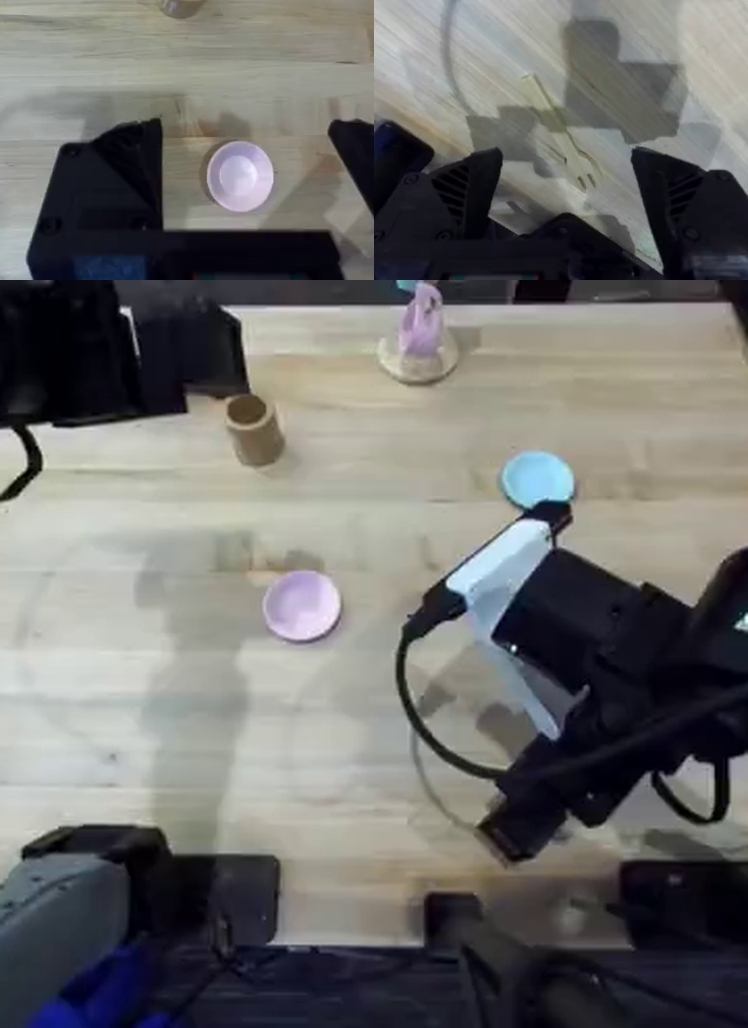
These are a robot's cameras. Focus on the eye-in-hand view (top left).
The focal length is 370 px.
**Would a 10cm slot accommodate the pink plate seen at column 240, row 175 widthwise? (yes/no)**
yes

